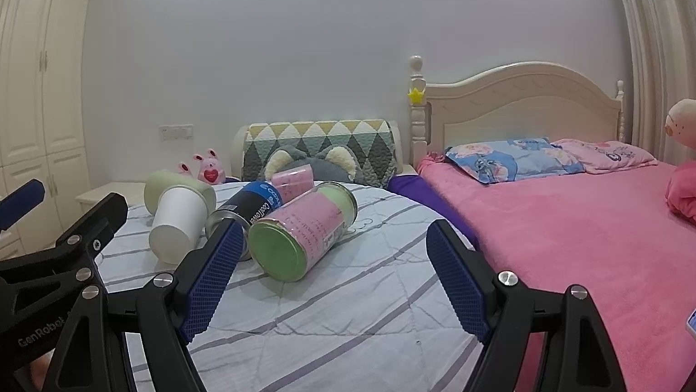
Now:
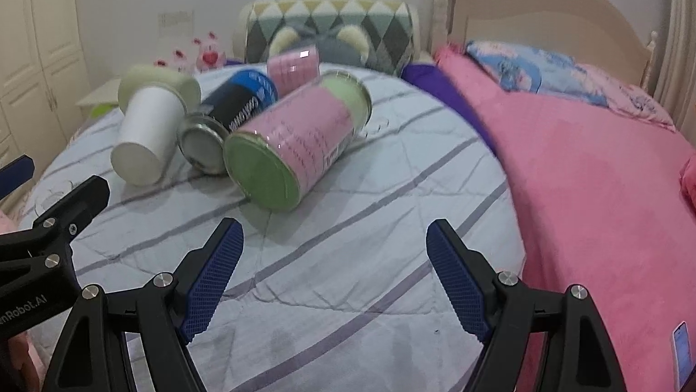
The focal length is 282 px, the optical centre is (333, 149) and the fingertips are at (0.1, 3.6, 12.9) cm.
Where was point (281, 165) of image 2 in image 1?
[294, 242]
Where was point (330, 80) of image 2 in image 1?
[324, 187]
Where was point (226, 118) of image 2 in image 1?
[247, 215]
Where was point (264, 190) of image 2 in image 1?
[280, 264]
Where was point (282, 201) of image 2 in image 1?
[294, 271]
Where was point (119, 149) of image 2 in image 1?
[156, 230]
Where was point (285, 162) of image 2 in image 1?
[297, 240]
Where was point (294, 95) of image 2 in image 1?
[297, 198]
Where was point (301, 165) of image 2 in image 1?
[308, 244]
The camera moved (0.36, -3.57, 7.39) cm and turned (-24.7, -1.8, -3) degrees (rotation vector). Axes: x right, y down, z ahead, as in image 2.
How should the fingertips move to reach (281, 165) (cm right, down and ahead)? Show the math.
In image 1: (294, 242)
Lens distortion: too large to triangulate
Depth by eye ≈ 16.4 cm
Right of the camera = (x - centre x) * depth / focal length = (281 - 333) * 16.4 / 282 = -3.0 cm
Down from the camera = (y - centre y) * depth / focal length = (165 - 149) * 16.4 / 282 = 0.9 cm
From the fingertips = (right, down, depth) - fingertips = (-3.0, 0.9, 16.4) - (0.1, 3.6, 12.9) = (-3.1, -2.7, 3.5) cm
If I closed now, would that point be between the fingertips? no
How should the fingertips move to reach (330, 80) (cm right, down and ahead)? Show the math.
In image 1: (324, 187)
Lens distortion: too large to triangulate
Depth by eye ≈ 24.1 cm
Right of the camera = (x - centre x) * depth / focal length = (330 - 333) * 24.1 / 282 = -0.3 cm
Down from the camera = (y - centre y) * depth / focal length = (80 - 149) * 24.1 / 282 = -5.9 cm
From the fingertips = (right, down, depth) - fingertips = (-0.3, -5.9, 24.1) - (0.1, 3.6, 12.9) = (-0.4, -9.5, 11.2) cm
If I closed now, would that point be between the fingertips? no
